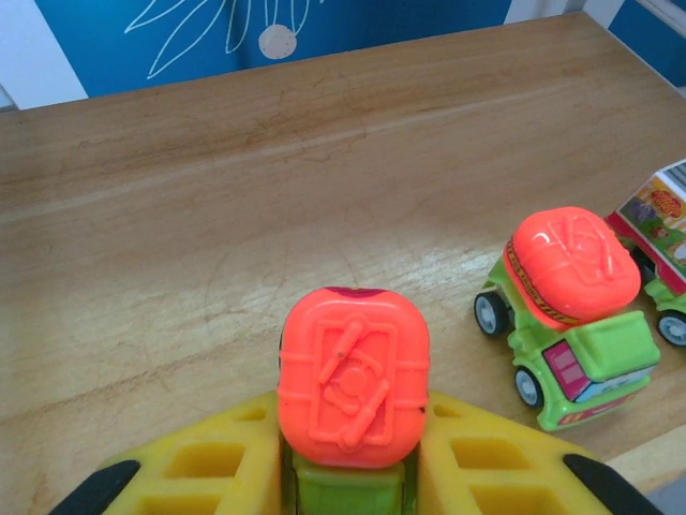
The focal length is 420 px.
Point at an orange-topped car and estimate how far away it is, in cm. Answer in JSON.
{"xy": [563, 281], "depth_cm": 9.7}
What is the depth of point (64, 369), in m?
0.11
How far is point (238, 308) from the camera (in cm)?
12.6
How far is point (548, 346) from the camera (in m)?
0.10
